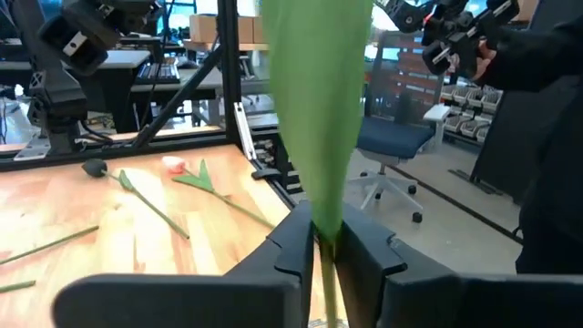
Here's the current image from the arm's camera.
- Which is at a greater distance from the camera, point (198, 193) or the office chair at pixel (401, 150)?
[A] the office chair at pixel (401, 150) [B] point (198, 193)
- A
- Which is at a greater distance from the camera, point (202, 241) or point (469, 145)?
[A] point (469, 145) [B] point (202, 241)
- A
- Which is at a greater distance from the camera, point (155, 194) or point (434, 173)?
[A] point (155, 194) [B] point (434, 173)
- B
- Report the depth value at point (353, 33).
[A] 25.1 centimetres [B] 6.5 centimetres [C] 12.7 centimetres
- B
